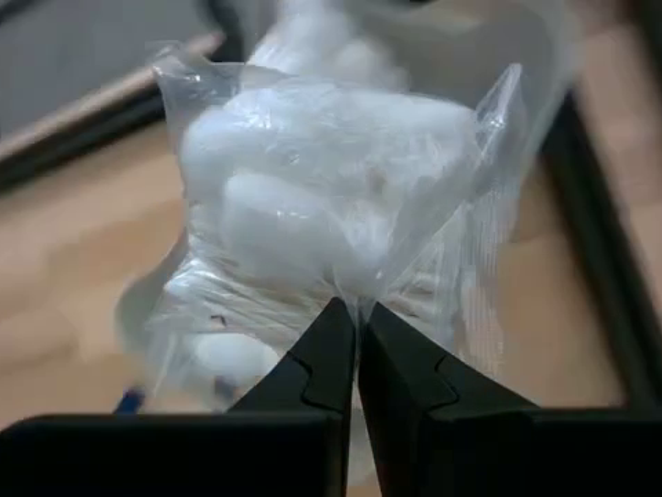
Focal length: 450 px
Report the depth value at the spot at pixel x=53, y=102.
The camera is 1.493 m from the spot at pixel x=53, y=102.
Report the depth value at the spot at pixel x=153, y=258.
The camera is 0.300 m from the spot at pixel x=153, y=258.
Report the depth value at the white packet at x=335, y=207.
The camera is 0.151 m from the white packet at x=335, y=207.
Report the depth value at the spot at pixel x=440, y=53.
The camera is 0.228 m from the spot at pixel x=440, y=53.
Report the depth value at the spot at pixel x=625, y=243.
The camera is 0.203 m from the spot at pixel x=625, y=243.
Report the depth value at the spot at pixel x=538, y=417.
The camera is 0.038 m from the spot at pixel x=538, y=417.
